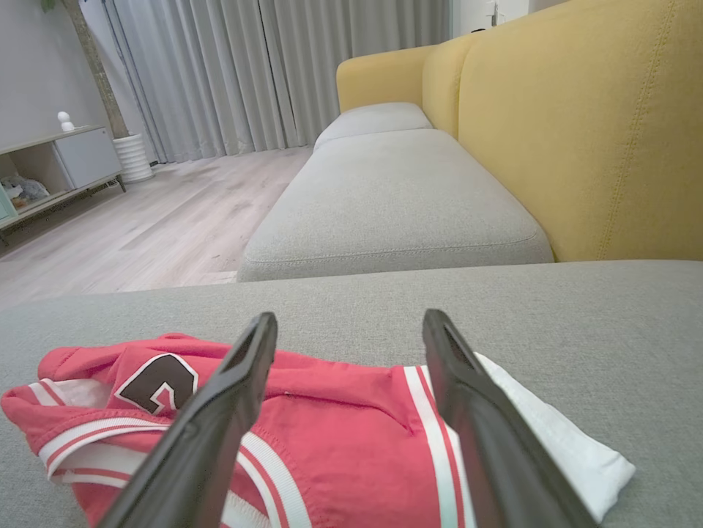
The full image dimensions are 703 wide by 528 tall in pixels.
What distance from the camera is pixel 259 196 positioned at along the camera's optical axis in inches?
89.29

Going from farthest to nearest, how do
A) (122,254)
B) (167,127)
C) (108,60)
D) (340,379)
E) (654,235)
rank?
(167,127), (108,60), (122,254), (654,235), (340,379)

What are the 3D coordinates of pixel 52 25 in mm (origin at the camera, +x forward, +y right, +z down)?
(2661, -2219, -1775)

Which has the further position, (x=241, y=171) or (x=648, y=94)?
(x=241, y=171)

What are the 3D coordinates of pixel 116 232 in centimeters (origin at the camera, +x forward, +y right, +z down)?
(200.1, -131.9, -17.8)

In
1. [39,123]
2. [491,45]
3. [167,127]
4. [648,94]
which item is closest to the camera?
[648,94]

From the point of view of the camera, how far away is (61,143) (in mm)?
2304

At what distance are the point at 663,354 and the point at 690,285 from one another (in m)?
0.144

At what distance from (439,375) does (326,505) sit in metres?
0.127

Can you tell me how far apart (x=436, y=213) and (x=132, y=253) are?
1.557 m

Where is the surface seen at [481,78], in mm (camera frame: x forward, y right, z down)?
(1151, 397, -567)

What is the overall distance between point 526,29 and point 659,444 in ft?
2.944

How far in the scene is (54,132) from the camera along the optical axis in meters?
2.615

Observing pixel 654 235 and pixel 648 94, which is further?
pixel 654 235

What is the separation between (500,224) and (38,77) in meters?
3.347

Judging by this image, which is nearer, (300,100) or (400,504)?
(400,504)

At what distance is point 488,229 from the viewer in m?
0.613

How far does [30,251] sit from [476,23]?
292.6 centimetres

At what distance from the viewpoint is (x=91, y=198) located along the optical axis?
9.460ft

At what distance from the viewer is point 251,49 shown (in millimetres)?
3397

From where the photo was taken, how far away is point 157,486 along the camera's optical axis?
0.055 m

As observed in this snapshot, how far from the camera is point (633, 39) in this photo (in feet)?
1.513

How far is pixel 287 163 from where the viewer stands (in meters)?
3.083
